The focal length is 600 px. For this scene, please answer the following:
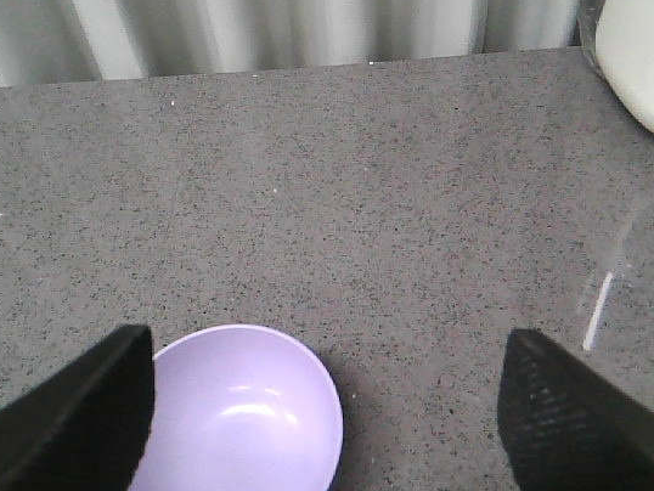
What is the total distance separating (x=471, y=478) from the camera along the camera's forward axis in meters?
0.37

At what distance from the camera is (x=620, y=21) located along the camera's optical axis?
0.53 meters

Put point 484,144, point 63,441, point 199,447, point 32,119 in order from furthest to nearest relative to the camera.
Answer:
point 32,119 > point 484,144 > point 199,447 > point 63,441

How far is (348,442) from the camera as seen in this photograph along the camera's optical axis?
390mm

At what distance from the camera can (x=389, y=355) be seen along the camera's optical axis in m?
0.43

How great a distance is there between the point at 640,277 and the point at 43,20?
656 millimetres

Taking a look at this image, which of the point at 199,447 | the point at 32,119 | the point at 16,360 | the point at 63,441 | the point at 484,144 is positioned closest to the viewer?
the point at 63,441

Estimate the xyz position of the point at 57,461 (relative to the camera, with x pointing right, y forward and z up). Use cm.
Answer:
(-3.5, 8.1, -2.8)

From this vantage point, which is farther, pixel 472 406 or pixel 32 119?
pixel 32 119

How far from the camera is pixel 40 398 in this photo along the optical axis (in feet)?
0.29

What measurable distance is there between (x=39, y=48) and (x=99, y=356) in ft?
2.30

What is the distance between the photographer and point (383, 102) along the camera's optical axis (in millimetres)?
619

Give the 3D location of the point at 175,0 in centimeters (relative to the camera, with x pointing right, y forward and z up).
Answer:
(-16.4, 65.2, 26.6)

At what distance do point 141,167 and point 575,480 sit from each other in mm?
548

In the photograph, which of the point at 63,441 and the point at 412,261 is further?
the point at 412,261

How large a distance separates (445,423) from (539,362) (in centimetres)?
30.9

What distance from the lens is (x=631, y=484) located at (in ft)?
0.25

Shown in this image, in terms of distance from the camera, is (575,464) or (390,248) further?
(390,248)

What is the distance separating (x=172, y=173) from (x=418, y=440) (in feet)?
1.10

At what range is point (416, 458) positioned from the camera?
38.1 centimetres

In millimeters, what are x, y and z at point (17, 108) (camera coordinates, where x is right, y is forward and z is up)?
(-336, 662, 149)

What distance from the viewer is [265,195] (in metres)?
0.55

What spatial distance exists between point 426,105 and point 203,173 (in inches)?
9.21
